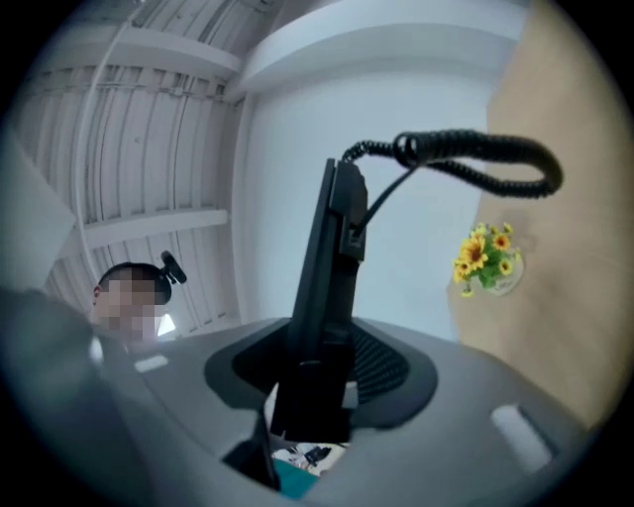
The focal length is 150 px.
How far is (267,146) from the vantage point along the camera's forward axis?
1.06 metres

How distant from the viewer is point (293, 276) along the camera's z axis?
3.890 feet

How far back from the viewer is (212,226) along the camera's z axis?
58.12 inches

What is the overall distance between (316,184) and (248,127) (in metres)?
0.98

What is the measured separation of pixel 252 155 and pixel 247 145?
0.442 feet

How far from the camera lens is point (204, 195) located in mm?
1294

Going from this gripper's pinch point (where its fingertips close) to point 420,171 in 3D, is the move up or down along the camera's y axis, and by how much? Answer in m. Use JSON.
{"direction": "up", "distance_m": 0.424}

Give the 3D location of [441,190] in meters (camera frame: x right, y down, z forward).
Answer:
(0.578, -0.273, 0.562)

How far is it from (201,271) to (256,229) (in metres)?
0.95

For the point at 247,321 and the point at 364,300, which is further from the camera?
the point at 247,321

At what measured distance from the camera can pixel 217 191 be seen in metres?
1.40

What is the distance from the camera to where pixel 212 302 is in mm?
1711

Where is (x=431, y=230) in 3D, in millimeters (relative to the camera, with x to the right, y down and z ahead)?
(552, -89, 628)

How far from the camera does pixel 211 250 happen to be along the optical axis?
1.54m

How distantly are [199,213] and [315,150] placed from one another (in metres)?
1.16

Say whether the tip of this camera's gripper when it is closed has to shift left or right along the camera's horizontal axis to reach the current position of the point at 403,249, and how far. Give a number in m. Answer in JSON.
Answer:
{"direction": "right", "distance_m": 0.451}

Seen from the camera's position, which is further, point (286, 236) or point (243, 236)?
point (243, 236)

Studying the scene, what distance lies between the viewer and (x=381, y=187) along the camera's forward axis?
0.71m

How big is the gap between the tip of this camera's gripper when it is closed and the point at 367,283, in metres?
0.83

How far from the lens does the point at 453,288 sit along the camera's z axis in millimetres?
564

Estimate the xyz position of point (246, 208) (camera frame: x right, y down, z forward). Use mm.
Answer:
(-706, -389, 1344)

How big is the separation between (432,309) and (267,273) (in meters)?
1.31

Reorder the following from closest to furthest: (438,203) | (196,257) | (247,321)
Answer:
(438,203), (196,257), (247,321)

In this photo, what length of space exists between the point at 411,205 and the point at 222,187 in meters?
1.66

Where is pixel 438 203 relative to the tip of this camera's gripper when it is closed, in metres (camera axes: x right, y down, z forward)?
(0.576, -0.267, 0.476)

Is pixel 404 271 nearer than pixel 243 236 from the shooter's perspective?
Yes

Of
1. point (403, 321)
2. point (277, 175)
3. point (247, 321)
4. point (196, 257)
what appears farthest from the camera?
point (247, 321)
